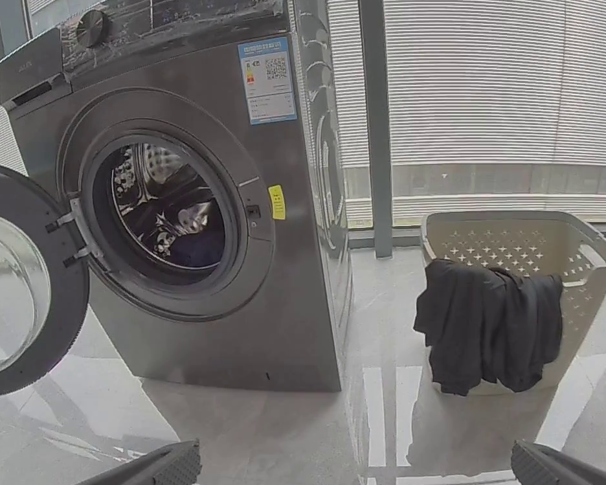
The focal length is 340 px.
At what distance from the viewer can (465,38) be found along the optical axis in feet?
3.236

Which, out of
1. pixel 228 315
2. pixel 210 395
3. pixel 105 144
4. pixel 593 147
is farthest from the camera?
pixel 593 147

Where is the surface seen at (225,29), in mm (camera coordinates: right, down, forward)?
(-109, -286, 412)

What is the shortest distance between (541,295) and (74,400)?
3.928ft

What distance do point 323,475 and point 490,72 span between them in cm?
132.9

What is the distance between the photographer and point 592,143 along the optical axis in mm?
1038

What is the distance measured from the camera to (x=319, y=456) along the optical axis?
1.996 ft

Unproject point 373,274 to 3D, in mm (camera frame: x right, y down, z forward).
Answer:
(252, 111, 1176)

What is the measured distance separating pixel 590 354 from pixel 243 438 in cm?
91.3

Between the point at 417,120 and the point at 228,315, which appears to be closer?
the point at 228,315

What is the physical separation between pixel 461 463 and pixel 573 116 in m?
1.291

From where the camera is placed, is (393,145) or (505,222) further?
(393,145)

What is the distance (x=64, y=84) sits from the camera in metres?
0.488

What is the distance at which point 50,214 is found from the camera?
57.2cm

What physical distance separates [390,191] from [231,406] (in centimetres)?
84.2

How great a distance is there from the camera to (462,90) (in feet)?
3.529

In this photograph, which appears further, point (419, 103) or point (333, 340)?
point (419, 103)

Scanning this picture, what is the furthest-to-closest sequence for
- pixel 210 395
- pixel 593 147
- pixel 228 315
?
pixel 593 147, pixel 210 395, pixel 228 315

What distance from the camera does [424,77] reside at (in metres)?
1.080

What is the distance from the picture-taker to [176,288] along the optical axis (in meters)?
0.674

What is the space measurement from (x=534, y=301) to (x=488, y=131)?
2.979ft

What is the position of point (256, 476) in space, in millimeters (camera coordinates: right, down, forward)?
(-107, 472, 587)

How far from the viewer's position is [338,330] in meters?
0.705
